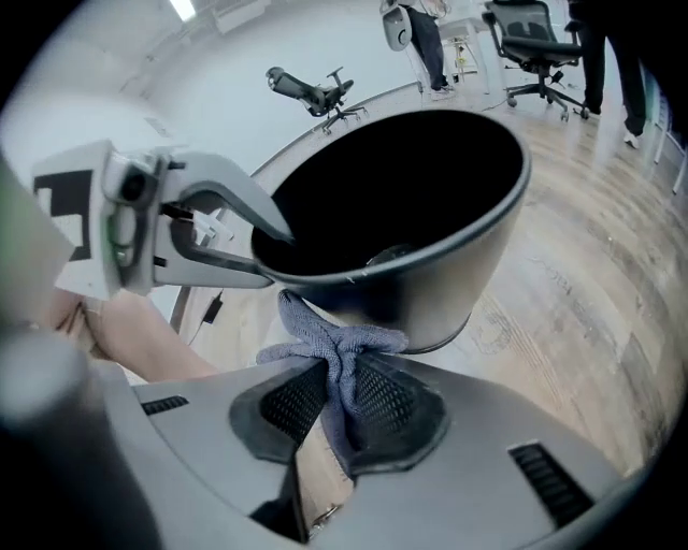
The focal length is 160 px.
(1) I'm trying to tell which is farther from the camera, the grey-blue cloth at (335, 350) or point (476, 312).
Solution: Point (476, 312)
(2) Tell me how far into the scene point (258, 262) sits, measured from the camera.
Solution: Approx. 10.9cm
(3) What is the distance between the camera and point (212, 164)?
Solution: Approx. 8.6cm
